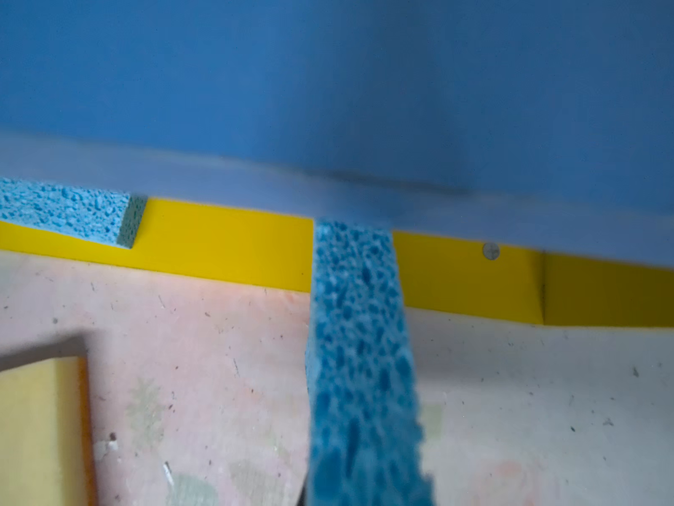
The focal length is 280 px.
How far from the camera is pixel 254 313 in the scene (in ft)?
0.553

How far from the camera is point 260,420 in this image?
0.513 feet

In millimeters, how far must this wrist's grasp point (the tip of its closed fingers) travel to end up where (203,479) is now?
111

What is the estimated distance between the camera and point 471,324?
0.167 metres

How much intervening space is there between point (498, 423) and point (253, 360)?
5.62 inches

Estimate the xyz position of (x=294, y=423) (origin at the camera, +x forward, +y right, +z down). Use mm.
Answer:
(156, -23, 89)

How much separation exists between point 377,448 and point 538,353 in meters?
0.168

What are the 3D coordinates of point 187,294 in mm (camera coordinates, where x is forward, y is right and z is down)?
(171, -90, 24)

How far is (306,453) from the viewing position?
6.02 inches

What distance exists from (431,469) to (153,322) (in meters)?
0.176

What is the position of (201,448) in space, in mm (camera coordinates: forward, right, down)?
(154, -75, 101)

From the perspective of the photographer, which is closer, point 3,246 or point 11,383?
point 11,383

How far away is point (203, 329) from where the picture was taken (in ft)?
0.546

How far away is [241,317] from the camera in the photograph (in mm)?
168

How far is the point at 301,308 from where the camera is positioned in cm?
17.0

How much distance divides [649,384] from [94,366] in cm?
32.2

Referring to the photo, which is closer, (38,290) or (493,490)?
(493,490)

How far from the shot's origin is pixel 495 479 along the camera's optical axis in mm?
151

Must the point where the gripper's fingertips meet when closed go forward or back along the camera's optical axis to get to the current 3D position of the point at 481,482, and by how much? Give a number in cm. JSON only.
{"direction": "forward", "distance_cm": 5.8}

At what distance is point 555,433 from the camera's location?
0.155m

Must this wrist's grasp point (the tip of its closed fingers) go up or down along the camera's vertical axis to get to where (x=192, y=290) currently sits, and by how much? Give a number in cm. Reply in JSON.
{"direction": "up", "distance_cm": 3.2}

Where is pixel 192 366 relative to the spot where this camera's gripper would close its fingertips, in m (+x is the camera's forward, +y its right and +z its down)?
(0.070, -0.083, 0.007)

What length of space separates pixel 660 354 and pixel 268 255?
0.779ft

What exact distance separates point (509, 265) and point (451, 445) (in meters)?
0.100

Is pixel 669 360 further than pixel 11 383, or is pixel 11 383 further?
pixel 669 360
